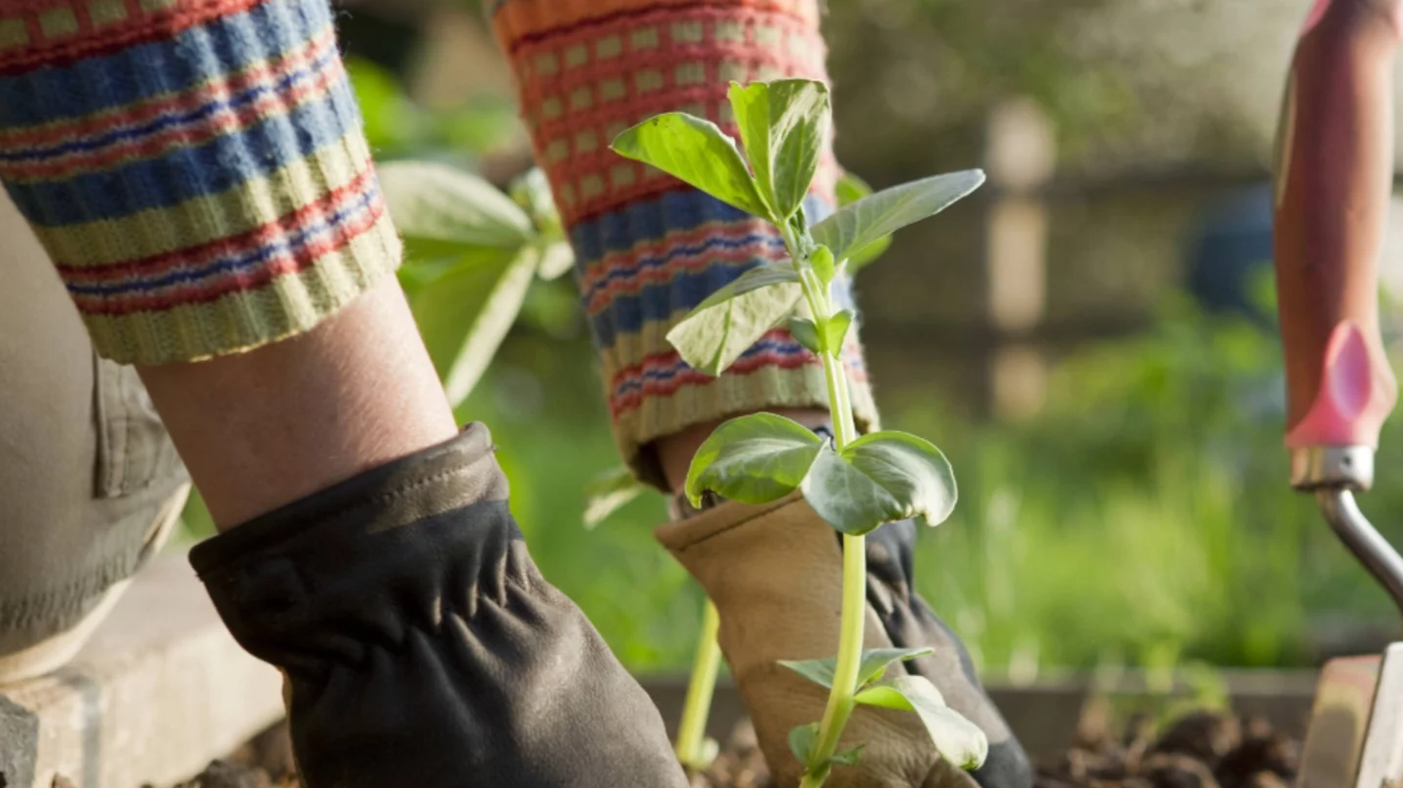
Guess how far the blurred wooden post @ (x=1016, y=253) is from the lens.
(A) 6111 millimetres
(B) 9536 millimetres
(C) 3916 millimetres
(C) 3916 millimetres

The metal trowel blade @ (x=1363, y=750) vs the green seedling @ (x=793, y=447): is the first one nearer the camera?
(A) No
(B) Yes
(A) No

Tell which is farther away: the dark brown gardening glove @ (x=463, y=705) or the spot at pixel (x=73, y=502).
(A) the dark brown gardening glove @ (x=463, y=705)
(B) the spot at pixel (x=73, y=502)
(B) the spot at pixel (x=73, y=502)

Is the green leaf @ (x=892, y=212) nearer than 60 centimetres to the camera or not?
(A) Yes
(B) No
(B) No

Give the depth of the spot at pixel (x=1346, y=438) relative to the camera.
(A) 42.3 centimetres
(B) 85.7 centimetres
(B) 85.7 centimetres

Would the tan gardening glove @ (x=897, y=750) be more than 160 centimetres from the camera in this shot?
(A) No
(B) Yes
(A) No

